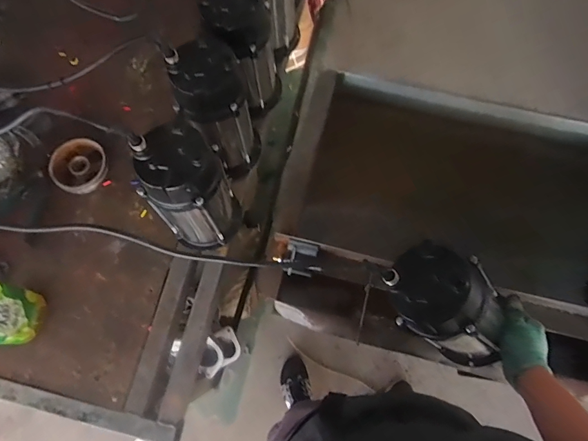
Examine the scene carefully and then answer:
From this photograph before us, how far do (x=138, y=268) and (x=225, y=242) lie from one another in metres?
0.18

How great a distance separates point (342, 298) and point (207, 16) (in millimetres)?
657

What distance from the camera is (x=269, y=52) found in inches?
30.82

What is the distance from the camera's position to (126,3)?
38.82 inches

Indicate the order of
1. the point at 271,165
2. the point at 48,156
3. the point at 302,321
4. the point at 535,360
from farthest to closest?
the point at 271,165 → the point at 48,156 → the point at 302,321 → the point at 535,360

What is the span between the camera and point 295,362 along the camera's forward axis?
1.47 meters

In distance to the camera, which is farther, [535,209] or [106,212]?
[535,209]

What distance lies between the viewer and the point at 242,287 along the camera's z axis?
4.742ft

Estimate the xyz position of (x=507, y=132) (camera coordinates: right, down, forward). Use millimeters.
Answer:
(504, -208, 923)

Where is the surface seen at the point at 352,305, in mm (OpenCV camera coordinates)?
(140, 205, 923)

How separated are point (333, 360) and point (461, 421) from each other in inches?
40.04

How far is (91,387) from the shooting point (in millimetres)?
683

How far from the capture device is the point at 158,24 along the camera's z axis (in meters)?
0.98

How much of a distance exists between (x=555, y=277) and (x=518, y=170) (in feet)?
1.00

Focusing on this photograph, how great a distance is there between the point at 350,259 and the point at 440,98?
463 millimetres

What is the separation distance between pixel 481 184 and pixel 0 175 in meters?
1.13

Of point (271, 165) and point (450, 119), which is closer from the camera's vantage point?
point (450, 119)

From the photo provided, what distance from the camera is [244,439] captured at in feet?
4.70

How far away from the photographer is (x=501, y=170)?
0.98m

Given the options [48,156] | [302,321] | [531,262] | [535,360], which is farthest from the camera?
[531,262]

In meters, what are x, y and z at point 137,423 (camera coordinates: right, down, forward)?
(-0.282, 0.363, 0.670)

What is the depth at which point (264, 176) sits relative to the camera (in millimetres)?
1750

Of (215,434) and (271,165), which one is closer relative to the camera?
(215,434)
